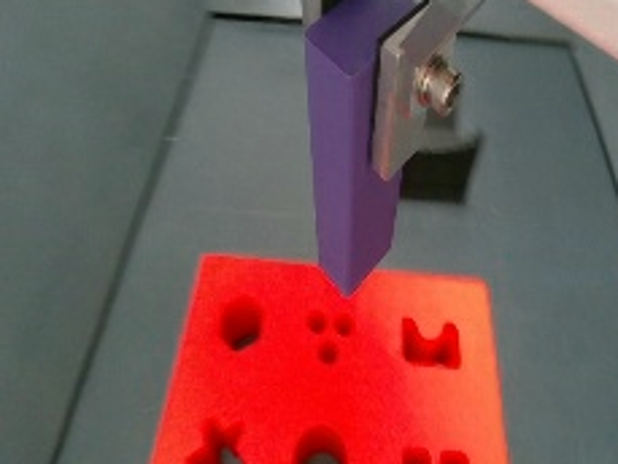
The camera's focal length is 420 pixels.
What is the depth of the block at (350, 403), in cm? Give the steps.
Physical size ≈ 22.8 cm
Endpoints: (168, 403), (500, 403)
Apparent size = 500 − 168 = 332 px
Depth = focal length × physical size / apparent size = 420 × 22.8 / 332 = 28.8 cm
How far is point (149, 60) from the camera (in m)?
0.473
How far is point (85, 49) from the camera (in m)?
0.412
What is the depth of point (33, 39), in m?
0.376
